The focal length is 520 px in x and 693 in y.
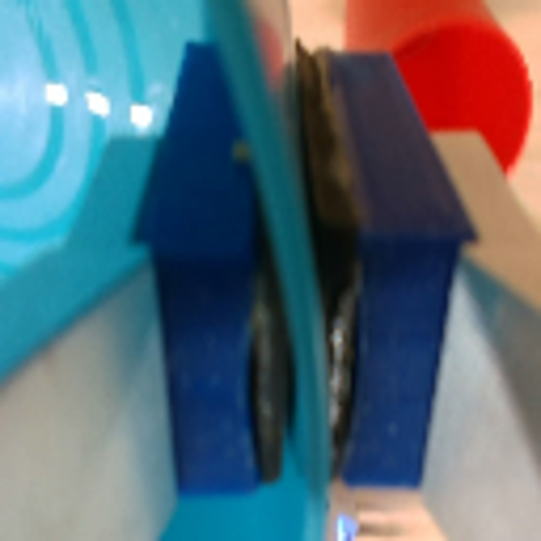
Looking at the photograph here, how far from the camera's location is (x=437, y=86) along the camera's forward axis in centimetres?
24.8

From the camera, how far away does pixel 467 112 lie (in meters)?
0.234

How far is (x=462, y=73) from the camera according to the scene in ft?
0.786

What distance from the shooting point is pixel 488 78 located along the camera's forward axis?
223 millimetres

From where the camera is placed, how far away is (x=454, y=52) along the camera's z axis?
0.243 metres

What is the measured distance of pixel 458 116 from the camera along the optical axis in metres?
0.236

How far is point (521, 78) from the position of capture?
0.194m

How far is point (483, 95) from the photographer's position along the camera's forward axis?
8.86 inches

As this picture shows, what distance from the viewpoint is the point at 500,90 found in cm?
21.4
